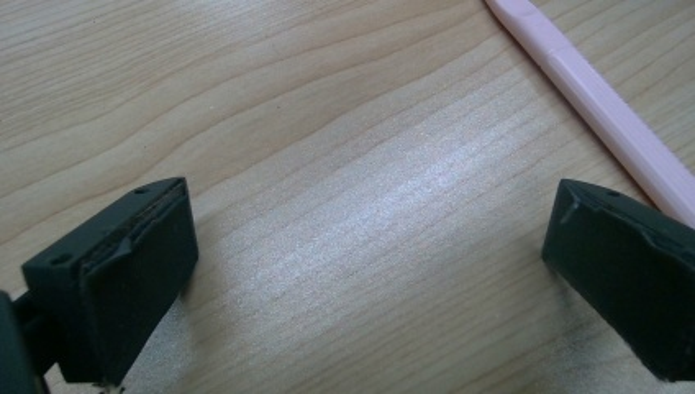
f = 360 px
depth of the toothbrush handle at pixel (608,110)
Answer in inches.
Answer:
4.5 in.
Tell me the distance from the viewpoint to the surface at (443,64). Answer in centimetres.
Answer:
12.3 cm.
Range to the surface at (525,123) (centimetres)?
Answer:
11.4 cm.
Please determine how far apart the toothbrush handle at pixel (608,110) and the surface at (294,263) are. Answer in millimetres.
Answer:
110 mm.
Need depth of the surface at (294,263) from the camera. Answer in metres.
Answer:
0.095 m.
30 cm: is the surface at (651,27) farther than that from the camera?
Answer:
No.
